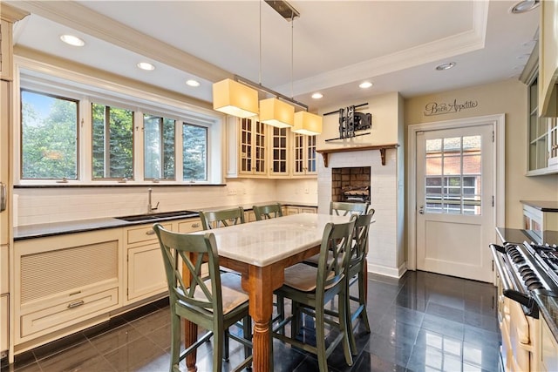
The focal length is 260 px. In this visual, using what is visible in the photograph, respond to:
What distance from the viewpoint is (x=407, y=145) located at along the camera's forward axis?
12.3 ft

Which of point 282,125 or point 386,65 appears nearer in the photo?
point 282,125

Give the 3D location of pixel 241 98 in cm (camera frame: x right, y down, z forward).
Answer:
(-27, -64, 193)

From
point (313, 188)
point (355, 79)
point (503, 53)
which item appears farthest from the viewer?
point (313, 188)

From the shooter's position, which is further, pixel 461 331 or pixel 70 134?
pixel 70 134

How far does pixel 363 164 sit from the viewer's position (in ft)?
12.5

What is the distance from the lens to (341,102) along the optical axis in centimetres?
392

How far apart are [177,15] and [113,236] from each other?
2.00 metres

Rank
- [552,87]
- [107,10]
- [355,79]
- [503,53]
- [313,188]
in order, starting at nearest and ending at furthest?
[552,87] → [107,10] → [503,53] → [355,79] → [313,188]

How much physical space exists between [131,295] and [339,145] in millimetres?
3167

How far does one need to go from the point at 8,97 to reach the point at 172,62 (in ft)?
4.37

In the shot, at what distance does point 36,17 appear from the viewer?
6.23 ft

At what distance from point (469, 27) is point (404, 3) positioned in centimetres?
77

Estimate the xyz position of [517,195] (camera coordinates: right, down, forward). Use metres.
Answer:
(2.82, 0.11, 3.10)

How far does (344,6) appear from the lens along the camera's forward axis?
6.82 feet

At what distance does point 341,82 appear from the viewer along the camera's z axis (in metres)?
3.25

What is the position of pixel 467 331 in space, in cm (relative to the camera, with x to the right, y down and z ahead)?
(159, 123, 221)

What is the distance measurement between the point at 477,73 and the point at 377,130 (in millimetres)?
1202

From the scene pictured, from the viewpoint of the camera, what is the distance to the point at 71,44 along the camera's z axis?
2262mm

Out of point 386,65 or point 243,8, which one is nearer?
point 243,8

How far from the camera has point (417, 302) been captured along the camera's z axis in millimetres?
2740

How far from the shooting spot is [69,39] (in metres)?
2.18

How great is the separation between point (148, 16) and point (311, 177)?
3102mm
